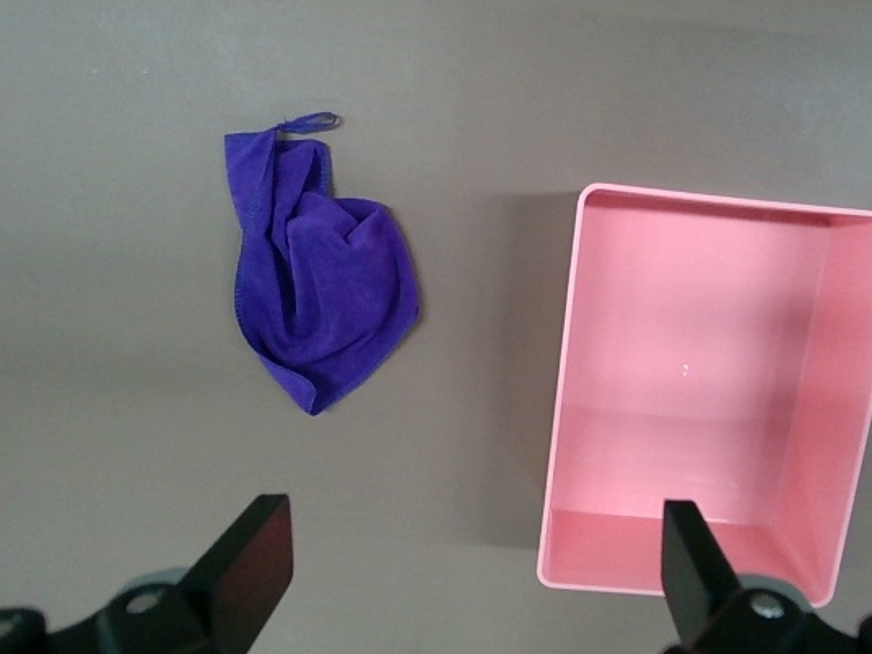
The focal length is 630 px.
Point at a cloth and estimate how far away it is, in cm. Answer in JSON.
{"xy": [327, 295], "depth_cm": 52.6}
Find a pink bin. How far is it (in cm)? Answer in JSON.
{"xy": [728, 321], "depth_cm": 55.3}
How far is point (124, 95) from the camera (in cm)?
52.0
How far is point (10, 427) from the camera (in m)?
0.576
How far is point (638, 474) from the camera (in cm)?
58.1
